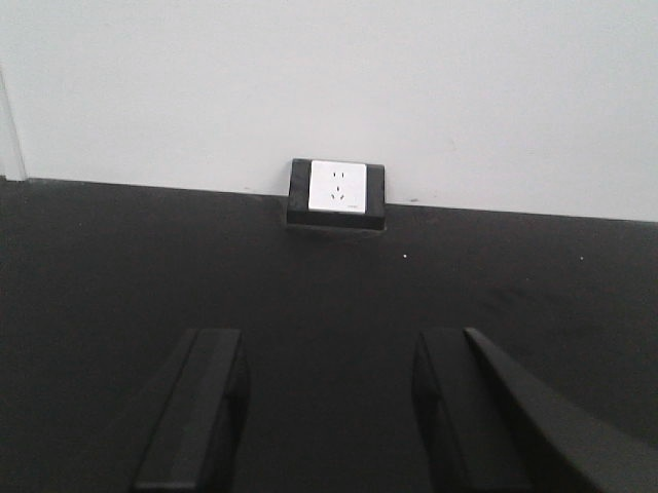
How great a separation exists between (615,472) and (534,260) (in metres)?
0.70

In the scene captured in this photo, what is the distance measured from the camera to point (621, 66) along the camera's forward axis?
71.6 cm

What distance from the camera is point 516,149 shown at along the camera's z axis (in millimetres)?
785

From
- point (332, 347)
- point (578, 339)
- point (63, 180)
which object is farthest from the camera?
point (63, 180)

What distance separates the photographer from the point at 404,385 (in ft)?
1.66

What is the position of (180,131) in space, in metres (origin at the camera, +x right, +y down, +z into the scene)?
(-0.228, -0.151, 0.781)

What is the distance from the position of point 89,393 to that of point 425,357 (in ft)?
1.49

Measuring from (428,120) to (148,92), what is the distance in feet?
1.36

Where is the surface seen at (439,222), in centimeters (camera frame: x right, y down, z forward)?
(17.2, -1.3, 79.4)

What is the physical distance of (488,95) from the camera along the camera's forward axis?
2.433 feet

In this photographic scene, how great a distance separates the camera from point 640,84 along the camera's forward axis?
729 millimetres

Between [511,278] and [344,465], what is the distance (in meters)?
0.36

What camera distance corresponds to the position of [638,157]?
78.6 centimetres

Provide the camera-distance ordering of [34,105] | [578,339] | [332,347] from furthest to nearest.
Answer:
[34,105], [578,339], [332,347]

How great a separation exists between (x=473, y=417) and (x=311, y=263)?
1.931ft

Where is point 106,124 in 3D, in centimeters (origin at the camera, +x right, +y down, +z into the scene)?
(-33.8, -16.1, 77.7)

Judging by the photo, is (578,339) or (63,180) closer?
(578,339)

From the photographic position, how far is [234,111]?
762mm

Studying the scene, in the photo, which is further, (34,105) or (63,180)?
(63,180)

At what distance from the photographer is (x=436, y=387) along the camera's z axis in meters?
0.10

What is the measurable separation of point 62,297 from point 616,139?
78.8cm

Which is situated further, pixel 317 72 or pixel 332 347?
pixel 317 72

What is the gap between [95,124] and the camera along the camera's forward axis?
30.59 inches
